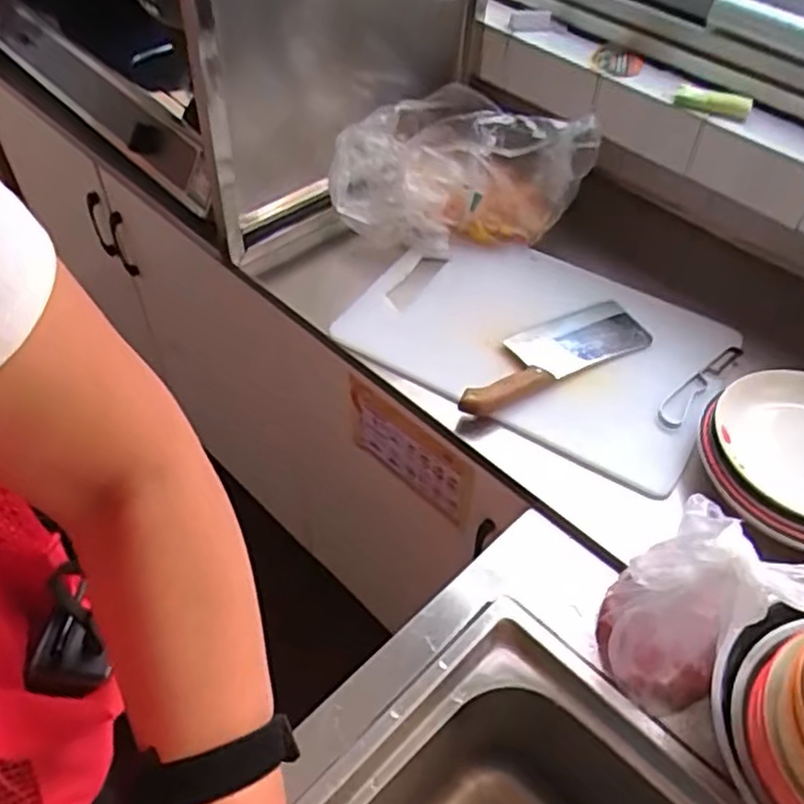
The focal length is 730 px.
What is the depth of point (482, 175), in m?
0.889
